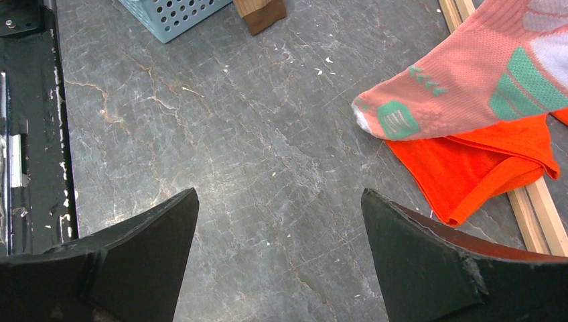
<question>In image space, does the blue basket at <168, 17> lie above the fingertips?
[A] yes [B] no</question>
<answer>[A] yes</answer>
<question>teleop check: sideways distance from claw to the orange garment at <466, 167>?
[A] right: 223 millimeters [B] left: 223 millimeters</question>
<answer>[A] right: 223 millimeters</answer>
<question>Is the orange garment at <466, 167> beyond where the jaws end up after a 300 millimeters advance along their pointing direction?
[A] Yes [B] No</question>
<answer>[B] No</answer>
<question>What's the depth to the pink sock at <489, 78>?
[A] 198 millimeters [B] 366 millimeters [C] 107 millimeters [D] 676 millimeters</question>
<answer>[A] 198 millimeters</answer>
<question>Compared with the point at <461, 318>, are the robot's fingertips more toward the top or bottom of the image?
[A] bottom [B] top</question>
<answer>[B] top</answer>
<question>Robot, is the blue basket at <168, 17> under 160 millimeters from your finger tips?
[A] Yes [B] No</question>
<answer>[B] No</answer>
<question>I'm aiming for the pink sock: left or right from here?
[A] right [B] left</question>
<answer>[A] right</answer>
